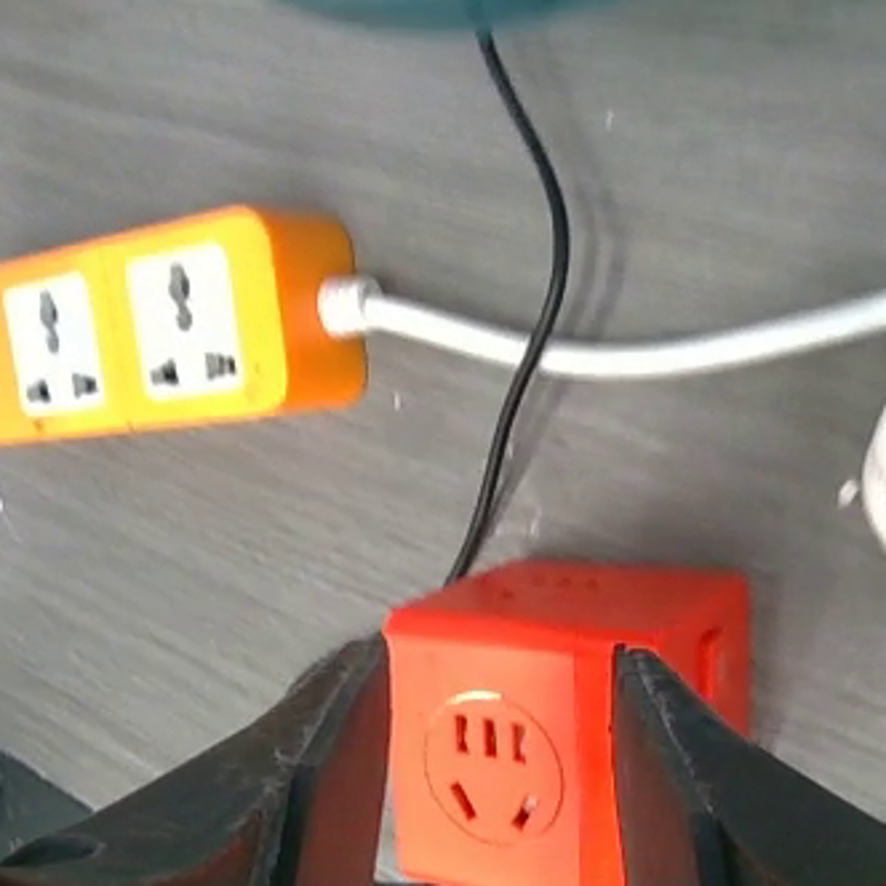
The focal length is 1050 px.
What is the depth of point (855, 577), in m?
0.220
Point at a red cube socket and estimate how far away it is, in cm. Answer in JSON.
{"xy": [500, 657], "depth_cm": 19.4}
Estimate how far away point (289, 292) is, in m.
0.245
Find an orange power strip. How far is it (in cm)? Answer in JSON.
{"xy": [174, 324], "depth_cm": 25.8}
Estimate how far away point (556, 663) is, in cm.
18.9
